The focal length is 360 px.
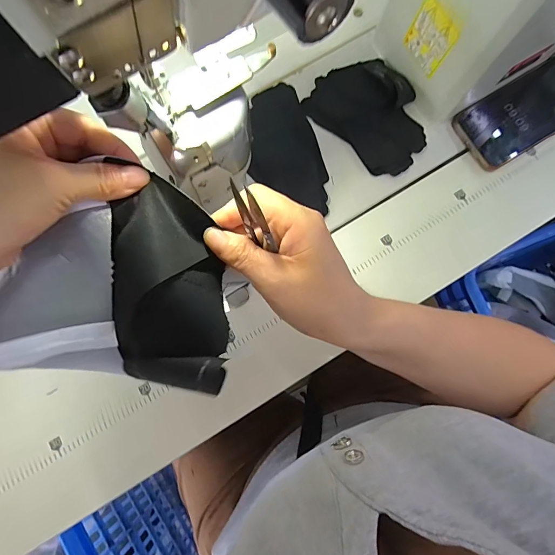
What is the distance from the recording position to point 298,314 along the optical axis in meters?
0.22

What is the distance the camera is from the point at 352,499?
187mm

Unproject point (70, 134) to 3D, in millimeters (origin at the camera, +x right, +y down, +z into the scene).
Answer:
(-117, -81, 205)

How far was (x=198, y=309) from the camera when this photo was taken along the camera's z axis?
0.23 m

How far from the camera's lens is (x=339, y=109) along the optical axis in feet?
1.31

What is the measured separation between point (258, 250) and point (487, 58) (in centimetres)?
27.2

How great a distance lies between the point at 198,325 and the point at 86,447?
0.25 meters

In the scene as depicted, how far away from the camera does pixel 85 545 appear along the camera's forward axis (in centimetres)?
49.1

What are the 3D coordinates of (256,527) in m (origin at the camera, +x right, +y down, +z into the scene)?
(-0.013, 0.150, 0.218)

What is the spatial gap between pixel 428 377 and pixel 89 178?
27.5 cm

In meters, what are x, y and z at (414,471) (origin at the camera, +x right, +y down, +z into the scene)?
(0.078, 0.110, 0.206)

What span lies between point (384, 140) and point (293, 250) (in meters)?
0.24

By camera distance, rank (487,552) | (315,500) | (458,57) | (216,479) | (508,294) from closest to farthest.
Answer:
(487,552)
(315,500)
(458,57)
(216,479)
(508,294)

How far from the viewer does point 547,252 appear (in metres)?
0.83

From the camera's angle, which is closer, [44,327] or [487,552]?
[487,552]

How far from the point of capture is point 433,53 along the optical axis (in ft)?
1.16

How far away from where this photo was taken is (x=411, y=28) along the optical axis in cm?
35.9

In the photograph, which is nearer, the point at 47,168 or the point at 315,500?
the point at 47,168

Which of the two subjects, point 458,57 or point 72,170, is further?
point 458,57

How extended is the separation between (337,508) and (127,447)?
272 mm

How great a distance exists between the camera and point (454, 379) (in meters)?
0.29

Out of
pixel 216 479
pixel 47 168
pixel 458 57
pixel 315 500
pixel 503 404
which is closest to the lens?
pixel 47 168

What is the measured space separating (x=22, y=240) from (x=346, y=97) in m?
0.34
